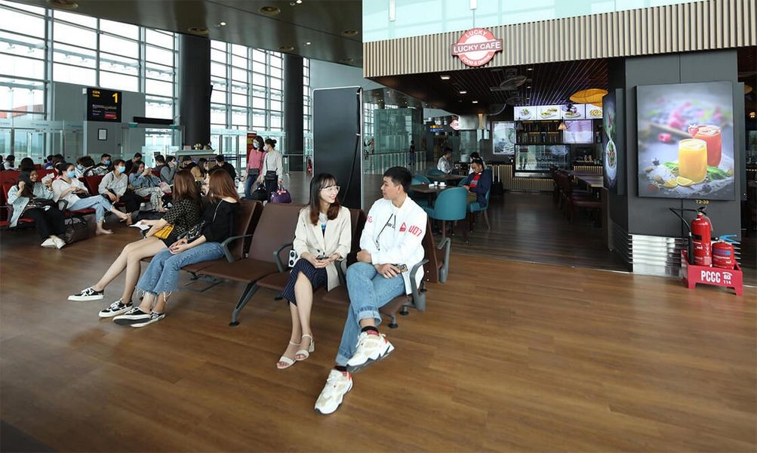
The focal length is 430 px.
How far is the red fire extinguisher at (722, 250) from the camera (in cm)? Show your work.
Endpoints: (724, 235), (724, 268)
Physical size ≈ 34.4 cm
Size in the image = 268 − 235 = 33 px
Depth = focal length × physical size / size in the image = 430 × 34.4 / 33 = 448.2 cm
